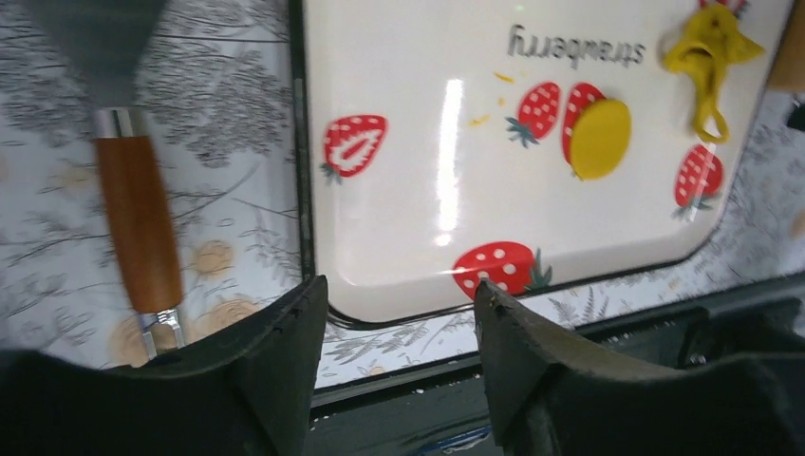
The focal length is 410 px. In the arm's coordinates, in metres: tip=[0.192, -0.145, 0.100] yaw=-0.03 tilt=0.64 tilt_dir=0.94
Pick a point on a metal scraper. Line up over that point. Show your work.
Metal scraper: at (99, 28)
Where the gripper would land: (337, 215)
Gap right in the image ≈ -0.092 m
Gap up in the image ≈ 0.088 m
Image right, in the arm's axes = (cos(yaw), sin(yaw)) = (cos(-0.03), sin(-0.03)) = (1.000, -0.030)
Image up, in the arm's axes = (-sin(yaw), cos(yaw)) = (0.030, 1.000)
Move = gap right × image right + gap up × image up = -0.092 × (1.000, -0.030) + 0.088 × (0.030, 1.000) = (-0.089, 0.091) m
New position = tip + move = (0.192, -0.145) + (-0.089, 0.091) = (0.103, -0.054) m
Distance to move = √((-0.089)² + 0.091²) = 0.127 m
Lined up already (within 0.02 m)? 0.127 ≥ 0.02, so no
